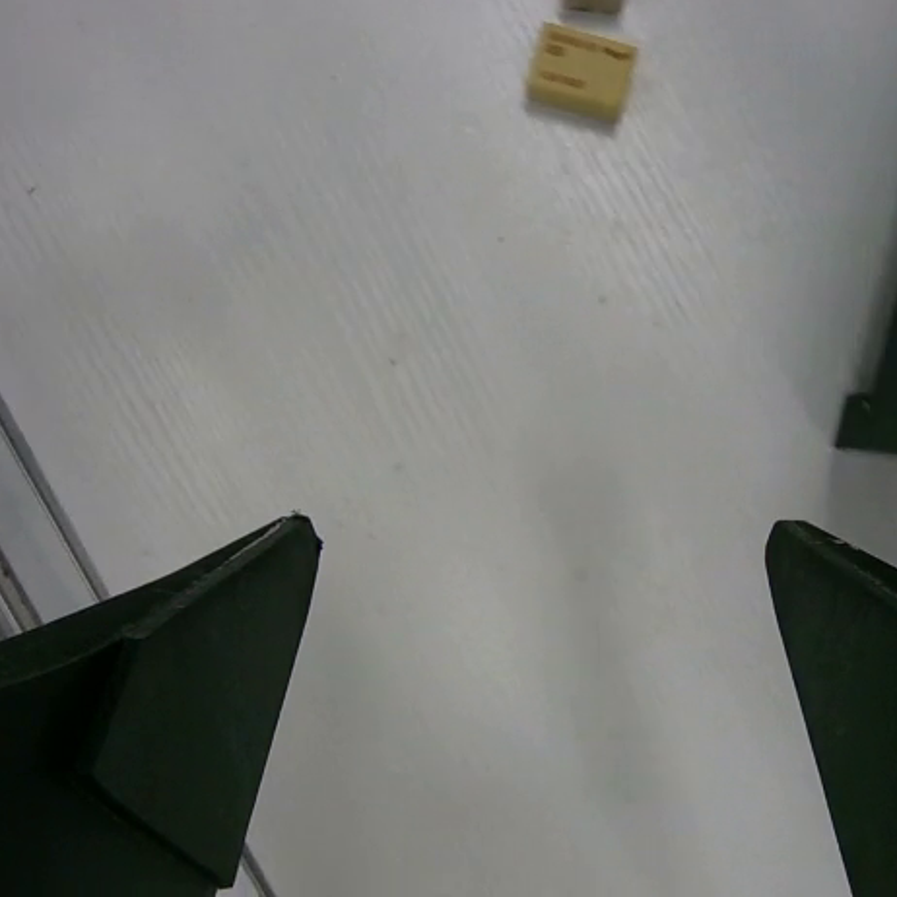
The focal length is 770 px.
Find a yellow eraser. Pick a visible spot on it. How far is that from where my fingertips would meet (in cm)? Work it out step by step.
Where the fingertips would meet: pixel (537, 535), depth ≈ 14.9 cm
Yellow eraser: pixel (579, 70), depth ≈ 24.3 cm
Ahead = object depth - fingertip depth = 24.3 - 14.9 = 9.4 cm
Right of the fingertips ≈ 1.4 cm
Down from the fingertips ≈ -13.5 cm
Straight-line distance = sqrt(ahead^2 + right^2 + down^2) = sqrt(9.4^2 + 1.4^2 + (-13.5)^2) = 16.5 cm
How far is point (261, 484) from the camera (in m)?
0.26
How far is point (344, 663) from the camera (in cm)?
25.7
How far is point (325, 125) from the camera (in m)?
0.25
